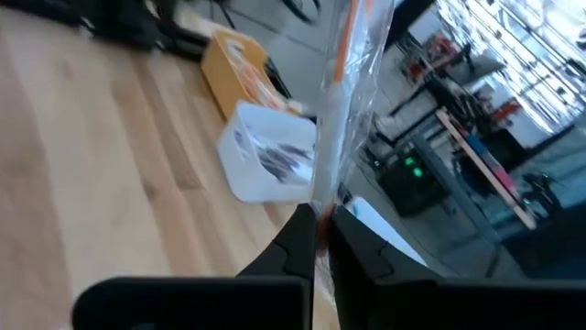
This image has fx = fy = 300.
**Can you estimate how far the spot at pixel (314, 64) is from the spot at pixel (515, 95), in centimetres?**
The distance is about 256.3 cm.

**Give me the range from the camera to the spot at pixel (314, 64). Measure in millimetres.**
Maybe 4101 mm.

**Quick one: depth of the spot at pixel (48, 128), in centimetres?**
Looks like 32.6 cm.

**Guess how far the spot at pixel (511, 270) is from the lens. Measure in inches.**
Roughly 141.6 in from the viewpoint.

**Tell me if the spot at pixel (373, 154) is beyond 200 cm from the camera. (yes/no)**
yes

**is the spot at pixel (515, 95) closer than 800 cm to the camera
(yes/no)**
yes

